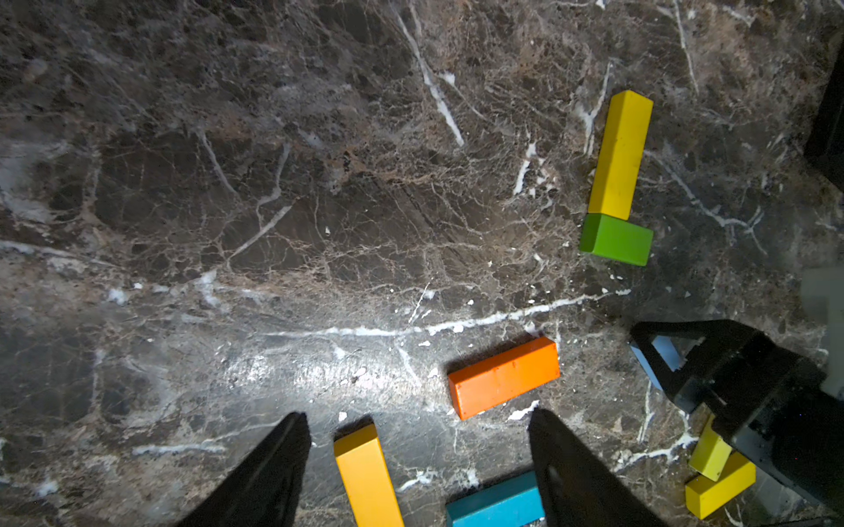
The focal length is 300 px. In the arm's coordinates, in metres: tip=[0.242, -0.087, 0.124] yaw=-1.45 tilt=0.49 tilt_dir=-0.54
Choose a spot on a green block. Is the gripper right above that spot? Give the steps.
Green block: at (616, 240)
Where the gripper would land: (364, 320)
Offset right in the image ≈ 0.200 m
Offset up in the image ≈ 0.049 m
Image right, in the arm's axes = (cos(yaw), sin(yaw)) = (cos(-1.45), sin(-1.45)) = (0.121, -0.993)
Image up, in the arm's axes = (-sin(yaw), cos(yaw)) = (0.993, 0.121)
Move = offset right × image right + offset up × image up = 0.200 × (0.121, -0.993) + 0.049 × (0.993, 0.121) = (0.073, -0.193) m
Goal = tip + move = (0.242, -0.087) + (0.073, -0.193) = (0.315, -0.280) m
Length of the move = √(0.073² + (-0.193)²) = 0.206 m
Lined up (within 0.02 m)? 0.206 ≥ 0.02, so no
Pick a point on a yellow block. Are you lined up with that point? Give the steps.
Yellow block: at (620, 155)
Where the gripper would land: (364, 320)
Offset right in the image ≈ 0.199 m
Offset up in the image ≈ 0.112 m
Image right, in the arm's axes = (cos(yaw), sin(yaw)) = (cos(-1.45), sin(-1.45)) = (0.121, -0.993)
Image up, in the arm's axes = (-sin(yaw), cos(yaw)) = (0.993, 0.121)
Move = offset right × image right + offset up × image up = 0.199 × (0.121, -0.993) + 0.112 × (0.993, 0.121) = (0.135, -0.184) m
Goal = tip + move = (0.242, -0.087) + (0.135, -0.184) = (0.377, -0.271) m
Length of the move = √(0.135² + (-0.184)²) = 0.228 m
Lined up (within 0.02 m)? 0.228 ≥ 0.02, so no
